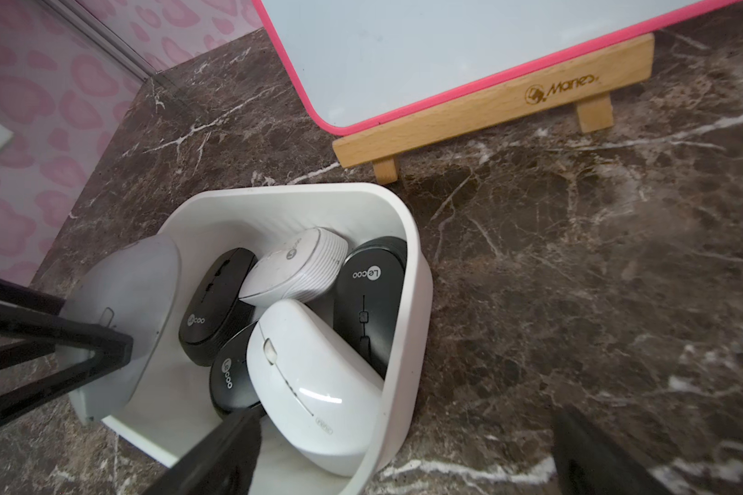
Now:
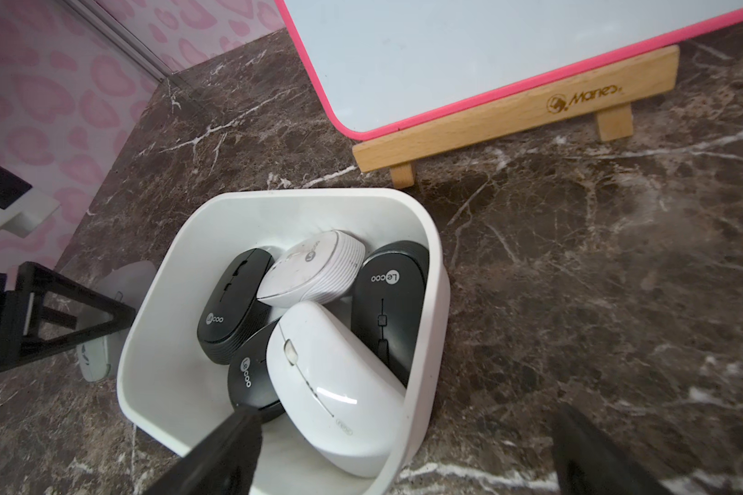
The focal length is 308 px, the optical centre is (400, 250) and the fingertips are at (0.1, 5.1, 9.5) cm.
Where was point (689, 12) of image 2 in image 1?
[664, 2]
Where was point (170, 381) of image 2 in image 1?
[152, 385]
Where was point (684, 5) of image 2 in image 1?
out of view
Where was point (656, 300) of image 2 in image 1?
[636, 290]
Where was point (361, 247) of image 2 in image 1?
[344, 244]
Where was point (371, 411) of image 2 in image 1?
[350, 409]
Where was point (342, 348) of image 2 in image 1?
[322, 345]
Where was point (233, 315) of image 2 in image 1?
[214, 316]
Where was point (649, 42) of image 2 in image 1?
[626, 31]
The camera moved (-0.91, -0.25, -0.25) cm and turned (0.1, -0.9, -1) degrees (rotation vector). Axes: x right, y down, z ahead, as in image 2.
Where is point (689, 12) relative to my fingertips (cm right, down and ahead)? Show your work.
In image 1: (664, 2)
Lens distortion: small, but non-square pixels can throw off triangulation
Depth by eye ~ 15.8 cm
Right of the camera ~ 14.9 cm
Down from the camera ~ -11.5 cm
From the fingertips = (right, down, depth) - fingertips = (14.9, -11.5, 15.8) - (0.1, 5.1, 9.5) = (14.8, -16.6, 6.3) cm
Between the fingers? no
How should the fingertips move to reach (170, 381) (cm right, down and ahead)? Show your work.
In image 1: (152, 385)
Lens distortion: small, but non-square pixels can throw off triangulation
Depth by eye ~ 24.8 cm
Right of the camera ~ -18.6 cm
Down from the camera ~ 9.8 cm
From the fingertips = (right, down, depth) - fingertips = (-18.6, 9.8, 24.8) - (0.1, 5.1, 9.5) = (-18.7, 4.7, 15.3) cm
Between the fingers? no
